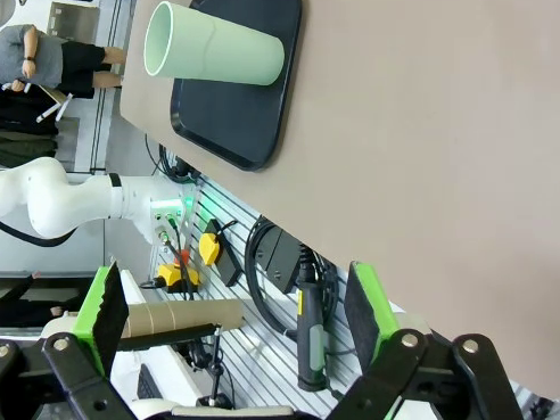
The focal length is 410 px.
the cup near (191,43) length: 170 millimetres.
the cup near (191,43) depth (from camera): 431 millimetres.
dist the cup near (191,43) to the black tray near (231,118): 196 millimetres.
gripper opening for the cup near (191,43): 72 millimetres.
